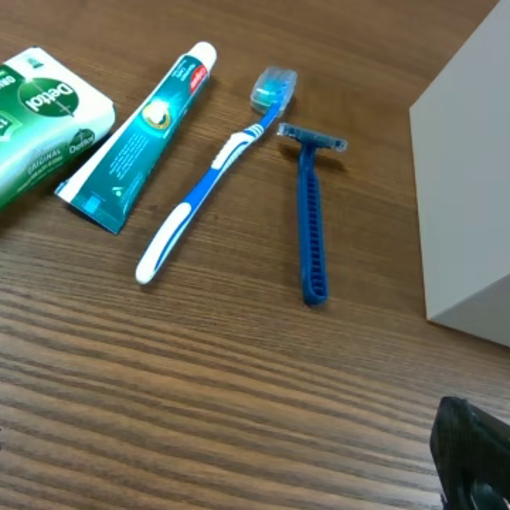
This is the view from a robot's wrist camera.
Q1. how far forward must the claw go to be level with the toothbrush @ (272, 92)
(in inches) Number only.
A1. 9

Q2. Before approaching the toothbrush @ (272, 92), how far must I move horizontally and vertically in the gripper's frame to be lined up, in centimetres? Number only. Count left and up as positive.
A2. (-4, 4)

